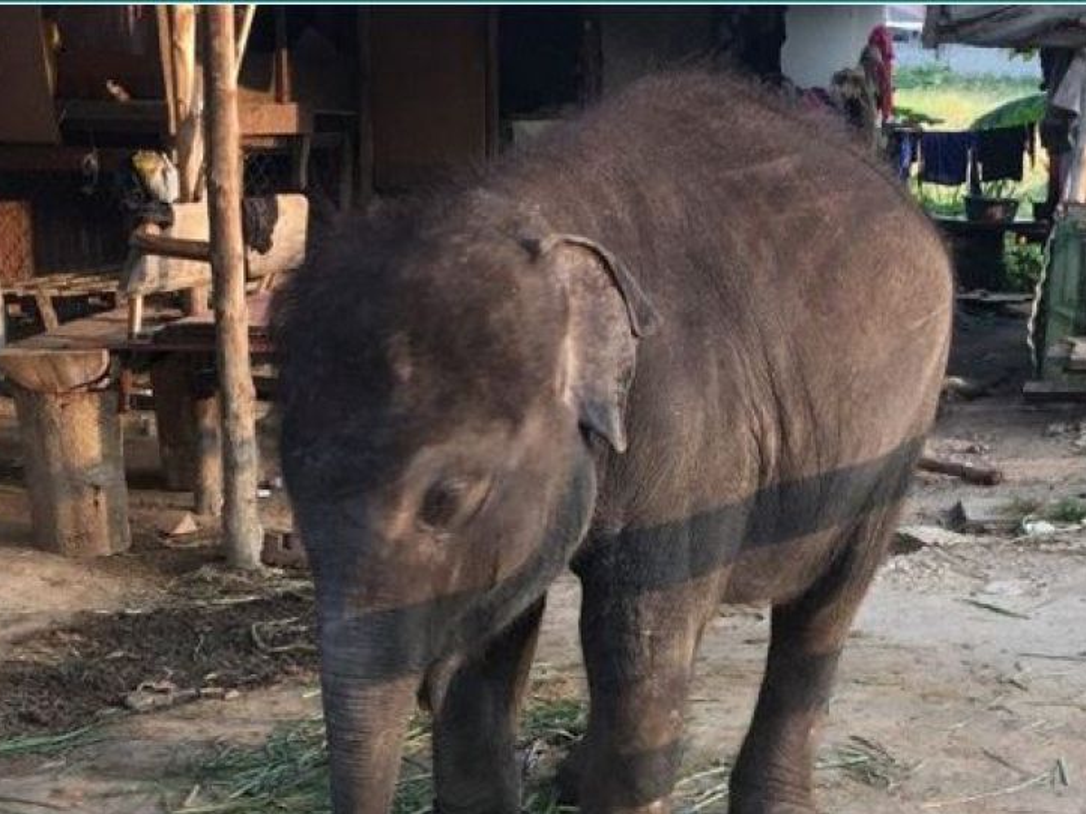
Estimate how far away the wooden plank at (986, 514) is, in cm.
833.6
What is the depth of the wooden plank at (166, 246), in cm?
791.8
